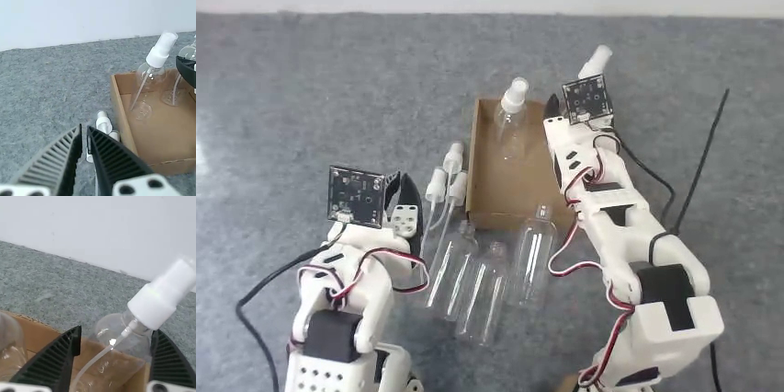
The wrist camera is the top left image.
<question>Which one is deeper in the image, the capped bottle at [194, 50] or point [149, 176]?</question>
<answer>The capped bottle at [194, 50]</answer>
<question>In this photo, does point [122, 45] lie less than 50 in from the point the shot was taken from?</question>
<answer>Yes</answer>
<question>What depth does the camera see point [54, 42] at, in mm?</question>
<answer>555 mm</answer>
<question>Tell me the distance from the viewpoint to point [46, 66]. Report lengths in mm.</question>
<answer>473 mm</answer>
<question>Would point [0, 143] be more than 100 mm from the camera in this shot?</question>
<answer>Yes</answer>
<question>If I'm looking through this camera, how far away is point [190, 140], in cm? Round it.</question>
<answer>32 cm</answer>
